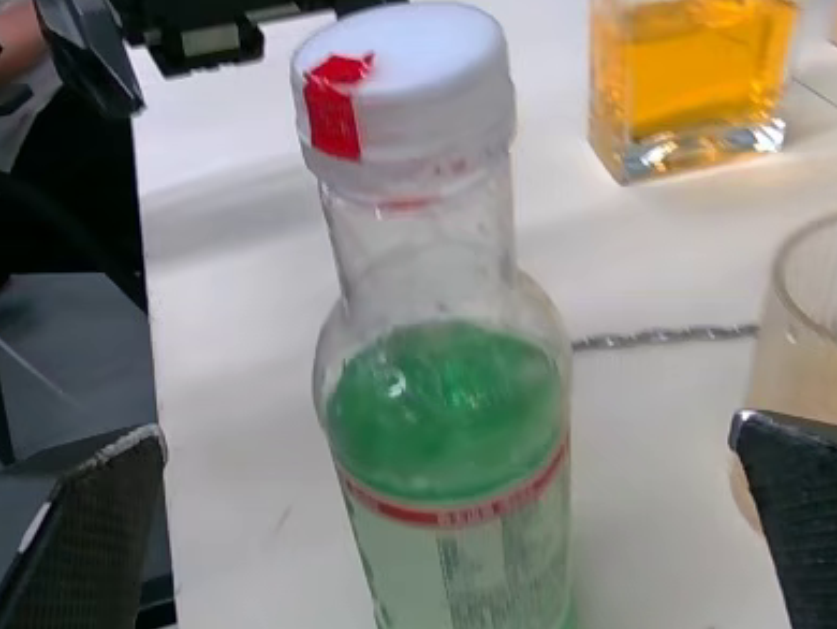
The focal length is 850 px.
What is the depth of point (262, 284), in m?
0.422
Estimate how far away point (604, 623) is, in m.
0.268
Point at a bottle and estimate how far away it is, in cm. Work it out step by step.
Pixel: (458, 501)
Edge pixels: (314, 366), (569, 347)
Size in the image = sqrt((569 - 314)^2 + (366 - 347)^2) = 256 px
Actual size ≈ 5.7 cm
Distance from the camera = focal length * actual size / size in the image = 850 * 5.7 / 256 = 18.9 cm
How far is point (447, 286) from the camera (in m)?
0.167
